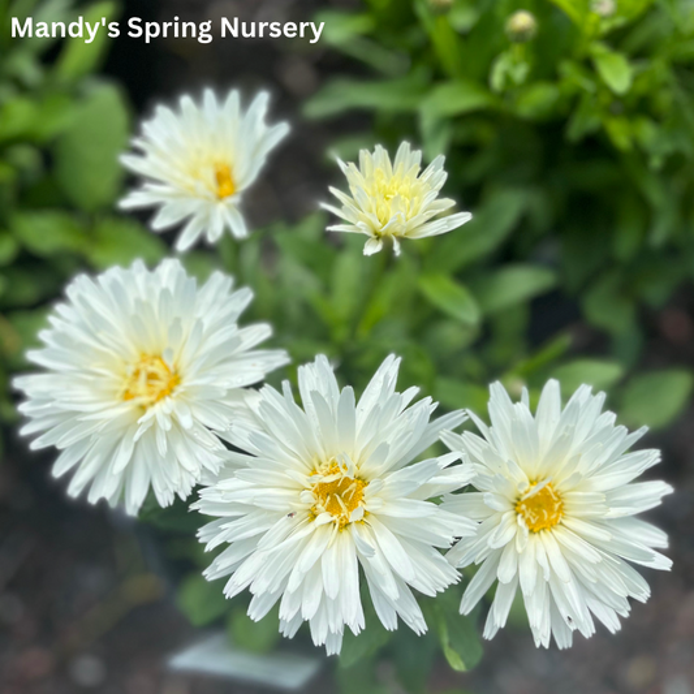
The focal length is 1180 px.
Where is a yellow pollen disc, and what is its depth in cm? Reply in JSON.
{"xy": [337, 495], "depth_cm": 36.3}
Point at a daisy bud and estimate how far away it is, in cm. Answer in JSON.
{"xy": [395, 199], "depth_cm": 36.0}
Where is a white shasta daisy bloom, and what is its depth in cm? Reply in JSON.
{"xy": [335, 505], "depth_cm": 36.5}
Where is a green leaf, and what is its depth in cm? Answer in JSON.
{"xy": [93, 150], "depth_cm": 58.3}
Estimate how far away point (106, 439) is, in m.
0.38
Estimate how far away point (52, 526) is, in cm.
68.7
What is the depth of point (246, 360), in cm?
38.8
